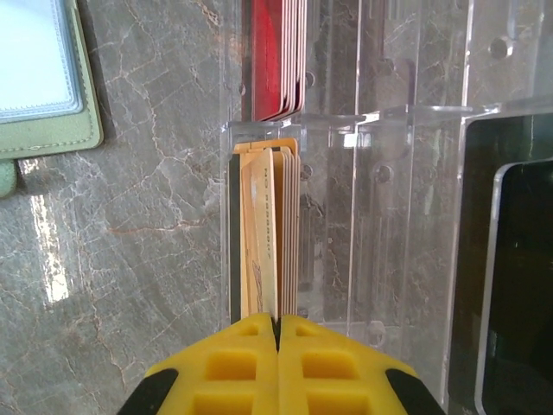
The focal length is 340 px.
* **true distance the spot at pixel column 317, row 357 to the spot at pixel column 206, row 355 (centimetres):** 2.3
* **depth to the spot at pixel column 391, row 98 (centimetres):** 16.2
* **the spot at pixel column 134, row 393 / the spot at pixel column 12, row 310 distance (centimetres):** 14.5
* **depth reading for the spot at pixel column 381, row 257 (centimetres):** 17.2
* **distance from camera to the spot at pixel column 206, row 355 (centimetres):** 6.9
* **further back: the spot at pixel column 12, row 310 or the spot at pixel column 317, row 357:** spot at pixel column 12, row 310
